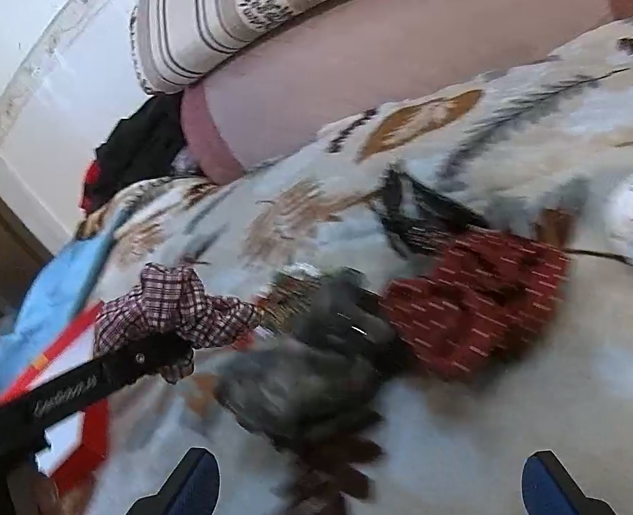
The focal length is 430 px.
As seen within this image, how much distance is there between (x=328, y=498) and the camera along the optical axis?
0.563ft

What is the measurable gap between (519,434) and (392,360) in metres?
0.074

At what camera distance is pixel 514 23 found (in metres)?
0.480

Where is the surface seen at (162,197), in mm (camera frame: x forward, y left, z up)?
(764, 288, 119)

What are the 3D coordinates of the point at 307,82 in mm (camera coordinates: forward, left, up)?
(614, 20, 267)

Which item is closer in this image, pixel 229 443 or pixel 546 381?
pixel 546 381

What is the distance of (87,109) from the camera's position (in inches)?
40.45

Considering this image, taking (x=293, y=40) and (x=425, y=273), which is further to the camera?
(x=293, y=40)

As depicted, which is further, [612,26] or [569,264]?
[612,26]

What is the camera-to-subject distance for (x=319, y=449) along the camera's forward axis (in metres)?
0.197

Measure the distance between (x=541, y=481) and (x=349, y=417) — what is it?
5.00 inches

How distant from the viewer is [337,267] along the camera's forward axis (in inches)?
12.29

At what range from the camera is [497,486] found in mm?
135

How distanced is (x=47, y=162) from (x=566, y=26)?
54.49 inches

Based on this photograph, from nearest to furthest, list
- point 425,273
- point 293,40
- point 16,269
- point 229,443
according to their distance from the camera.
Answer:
point 229,443
point 425,273
point 293,40
point 16,269

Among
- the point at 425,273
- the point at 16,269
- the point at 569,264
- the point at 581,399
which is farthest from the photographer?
the point at 16,269

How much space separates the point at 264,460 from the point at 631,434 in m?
0.180

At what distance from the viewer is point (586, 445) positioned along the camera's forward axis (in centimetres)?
12.6

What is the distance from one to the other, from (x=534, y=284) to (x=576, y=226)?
7.7 centimetres

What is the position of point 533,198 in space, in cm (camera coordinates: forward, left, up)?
(25.7, -14.1, 4.4)

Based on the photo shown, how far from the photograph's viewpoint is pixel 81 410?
0.520 ft

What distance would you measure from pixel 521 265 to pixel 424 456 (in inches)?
3.79

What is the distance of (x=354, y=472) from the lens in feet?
0.576
